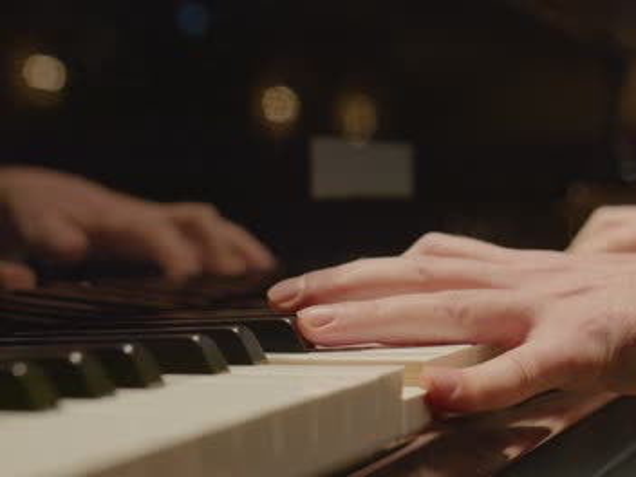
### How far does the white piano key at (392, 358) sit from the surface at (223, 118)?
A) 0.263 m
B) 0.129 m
A) 0.263 m

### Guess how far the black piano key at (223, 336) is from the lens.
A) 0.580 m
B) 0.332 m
A) 0.580 m

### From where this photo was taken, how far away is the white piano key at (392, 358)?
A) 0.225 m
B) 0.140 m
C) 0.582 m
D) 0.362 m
C) 0.582 m

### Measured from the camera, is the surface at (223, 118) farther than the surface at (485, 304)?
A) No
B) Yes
B) Yes

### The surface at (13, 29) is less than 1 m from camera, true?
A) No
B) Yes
B) Yes

